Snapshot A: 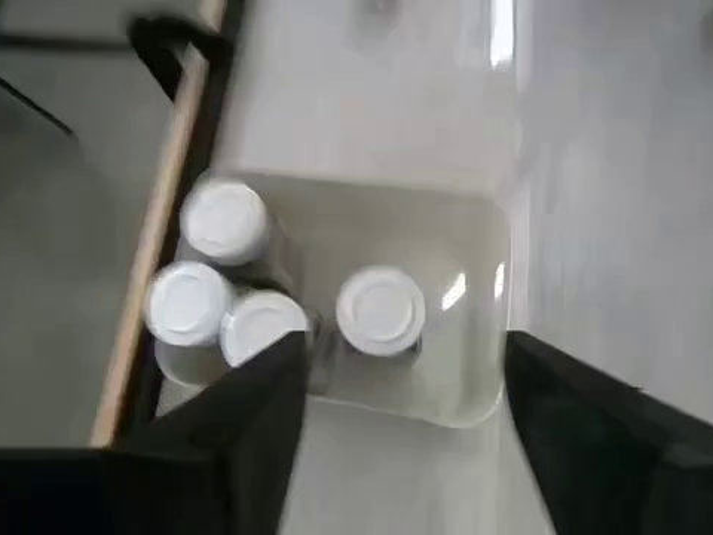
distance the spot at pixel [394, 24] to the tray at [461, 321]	0.264 m.
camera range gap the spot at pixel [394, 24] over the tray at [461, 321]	0.082 m.
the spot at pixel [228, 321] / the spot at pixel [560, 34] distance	0.358 m.
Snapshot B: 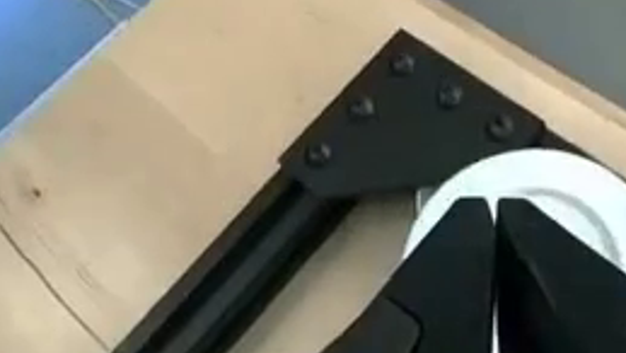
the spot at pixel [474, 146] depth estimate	0.235 m.
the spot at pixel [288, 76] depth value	0.288 m.
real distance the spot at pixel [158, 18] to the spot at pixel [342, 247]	0.130 m.
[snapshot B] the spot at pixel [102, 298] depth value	0.277 m.
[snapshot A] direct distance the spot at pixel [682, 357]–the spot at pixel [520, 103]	0.221 m.
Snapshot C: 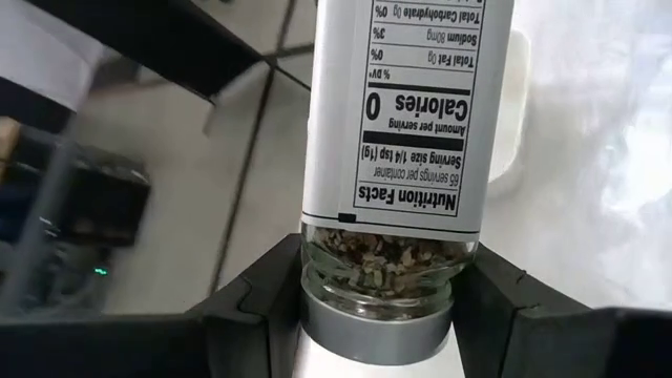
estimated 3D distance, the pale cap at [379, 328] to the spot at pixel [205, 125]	2.574 m.
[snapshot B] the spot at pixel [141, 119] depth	0.303 m.
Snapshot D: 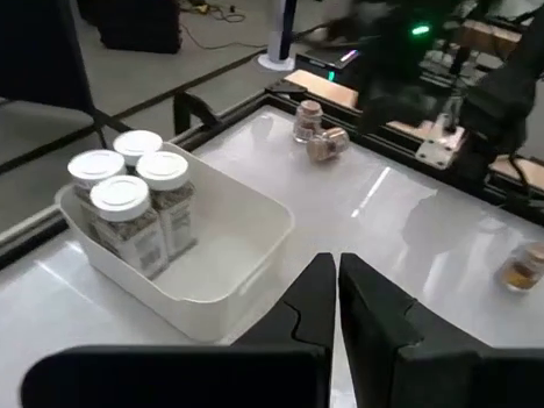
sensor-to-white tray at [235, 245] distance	0.426 m.
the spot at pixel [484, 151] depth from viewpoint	0.512 m.
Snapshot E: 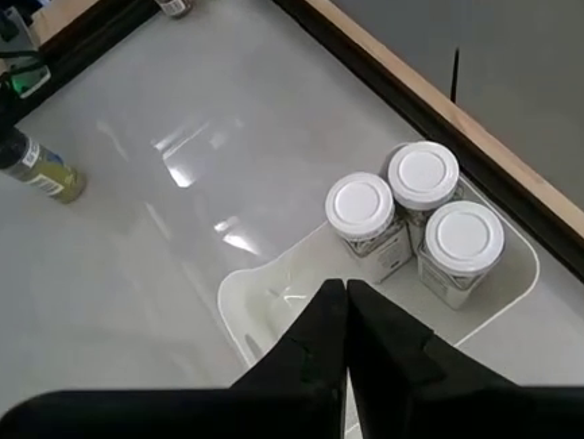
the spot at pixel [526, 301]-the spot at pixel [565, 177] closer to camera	The spot at pixel [526, 301].
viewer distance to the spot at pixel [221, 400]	0.035 m.
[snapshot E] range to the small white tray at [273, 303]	0.401 m.
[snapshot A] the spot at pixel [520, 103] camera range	0.381 m.
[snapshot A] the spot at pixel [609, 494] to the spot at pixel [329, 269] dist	0.292 m.
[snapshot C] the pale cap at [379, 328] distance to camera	0.068 m.
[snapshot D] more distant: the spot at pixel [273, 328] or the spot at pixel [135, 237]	The spot at pixel [135, 237].
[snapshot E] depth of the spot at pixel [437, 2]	1.561 m.
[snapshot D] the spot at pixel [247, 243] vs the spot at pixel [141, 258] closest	The spot at pixel [141, 258].
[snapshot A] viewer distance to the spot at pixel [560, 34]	0.396 m.
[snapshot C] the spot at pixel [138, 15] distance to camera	1.416 m.
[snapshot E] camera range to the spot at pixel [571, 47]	1.333 m.
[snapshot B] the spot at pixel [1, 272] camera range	0.294 m.
